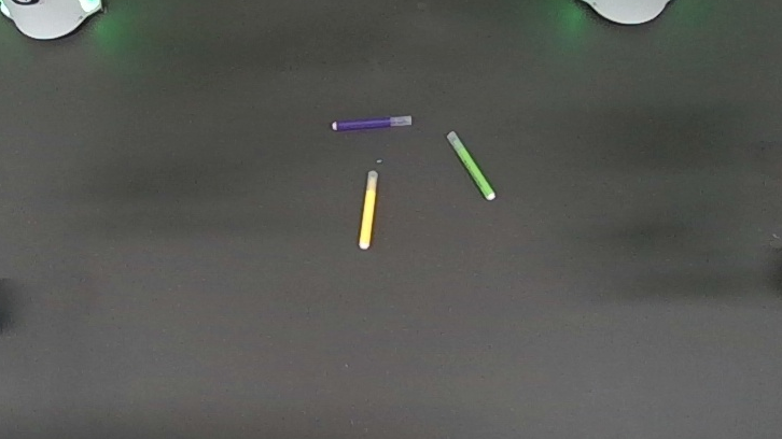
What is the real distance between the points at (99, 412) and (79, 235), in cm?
28.7
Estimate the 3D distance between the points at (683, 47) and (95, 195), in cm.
102.5
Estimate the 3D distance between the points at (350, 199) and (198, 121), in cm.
29.7
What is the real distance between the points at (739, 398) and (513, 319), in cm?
32.9
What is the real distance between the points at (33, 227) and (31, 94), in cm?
25.4
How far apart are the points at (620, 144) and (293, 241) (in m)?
0.557
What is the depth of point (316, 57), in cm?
121.7
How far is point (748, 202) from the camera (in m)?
1.101
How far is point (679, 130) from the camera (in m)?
1.149
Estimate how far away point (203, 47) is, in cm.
124.6
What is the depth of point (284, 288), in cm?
108.8
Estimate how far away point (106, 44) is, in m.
1.259
